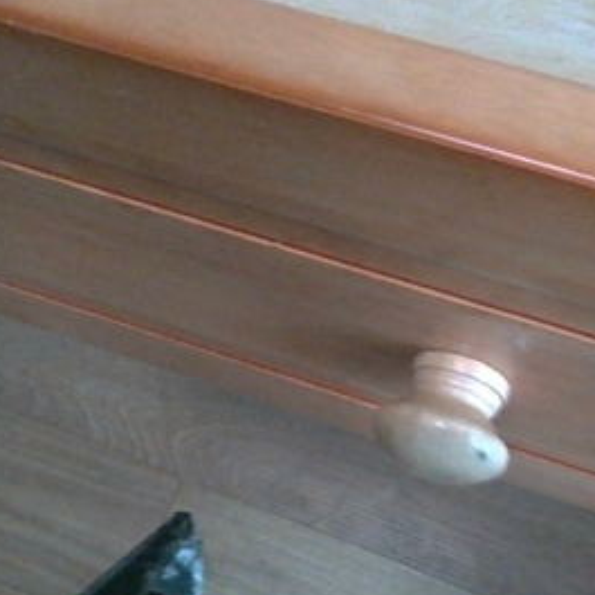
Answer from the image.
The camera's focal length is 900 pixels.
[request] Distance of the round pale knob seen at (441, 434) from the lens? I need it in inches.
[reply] It's 6.1 in away.
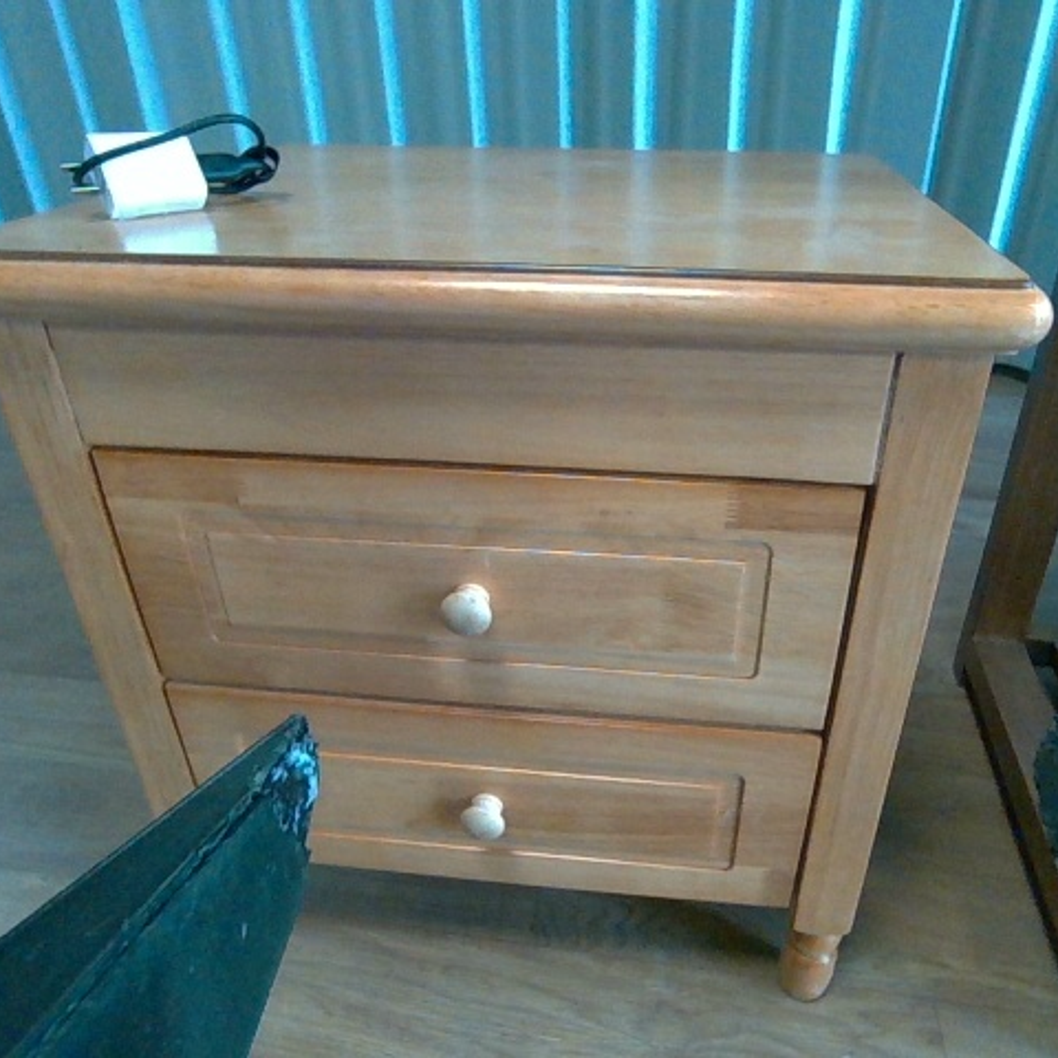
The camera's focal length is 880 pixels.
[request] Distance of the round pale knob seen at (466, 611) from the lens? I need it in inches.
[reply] It's 16.8 in away.
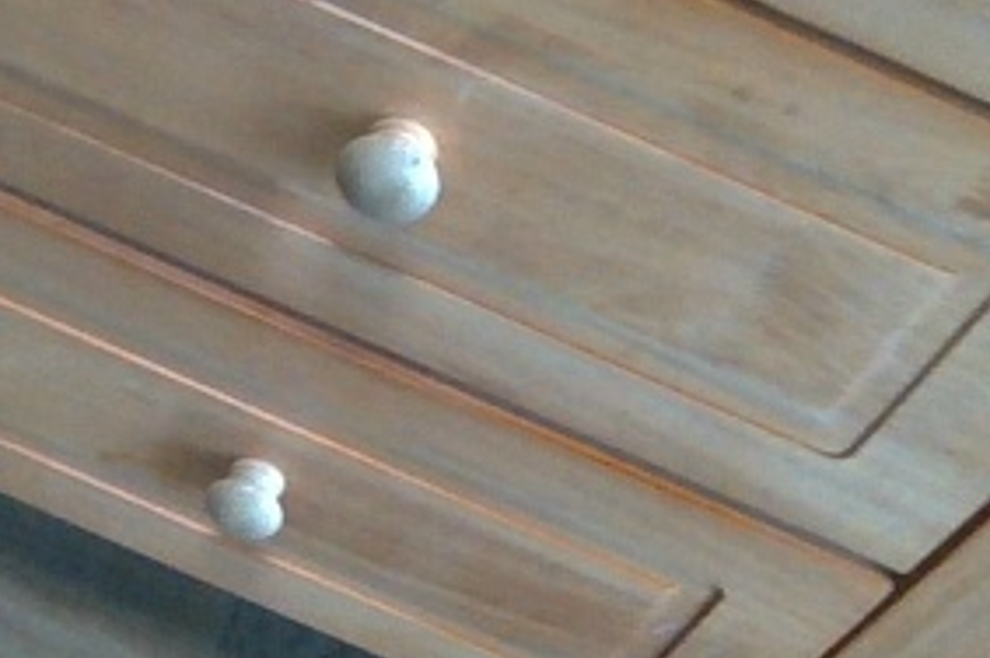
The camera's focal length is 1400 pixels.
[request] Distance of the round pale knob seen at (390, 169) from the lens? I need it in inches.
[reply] It's 13.1 in away.
